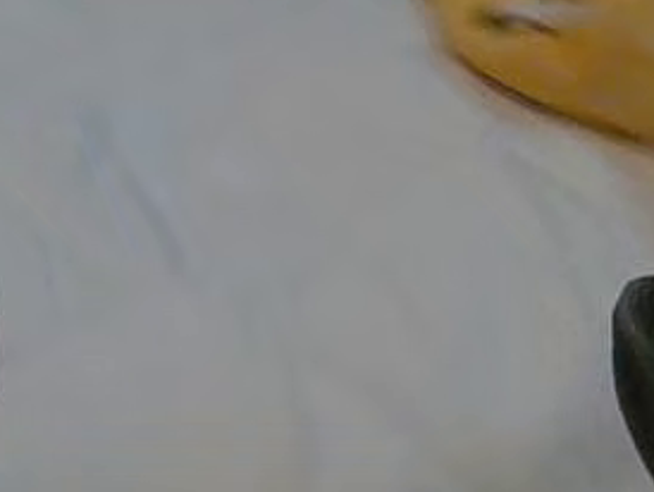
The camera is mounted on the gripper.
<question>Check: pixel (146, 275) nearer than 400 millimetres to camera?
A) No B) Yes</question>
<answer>B)</answer>
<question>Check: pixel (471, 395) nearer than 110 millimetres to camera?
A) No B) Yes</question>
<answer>A)</answer>
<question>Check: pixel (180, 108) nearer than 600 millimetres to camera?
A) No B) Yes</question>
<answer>B)</answer>
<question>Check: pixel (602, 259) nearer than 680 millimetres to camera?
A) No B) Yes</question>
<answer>B)</answer>
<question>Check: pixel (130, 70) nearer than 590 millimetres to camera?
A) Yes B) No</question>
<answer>A)</answer>
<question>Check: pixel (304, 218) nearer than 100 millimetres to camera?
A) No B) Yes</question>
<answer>A)</answer>
